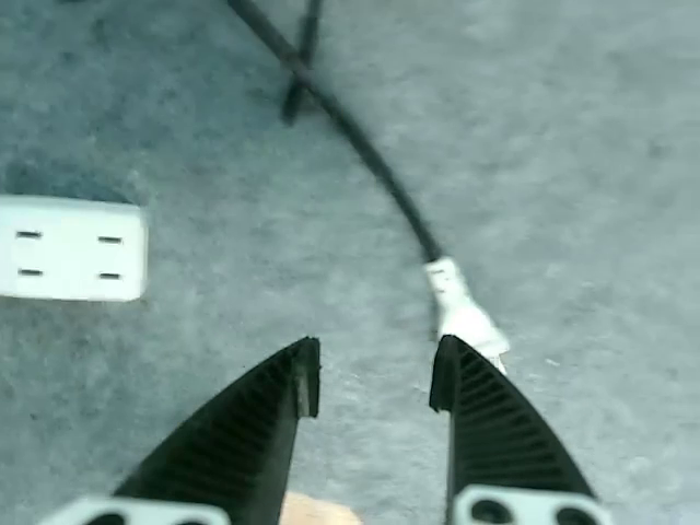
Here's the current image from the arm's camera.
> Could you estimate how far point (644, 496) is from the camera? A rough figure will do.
21 cm
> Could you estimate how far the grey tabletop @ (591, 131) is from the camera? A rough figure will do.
17 cm
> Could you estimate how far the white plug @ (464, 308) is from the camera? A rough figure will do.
18 cm
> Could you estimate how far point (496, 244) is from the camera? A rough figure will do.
18 cm
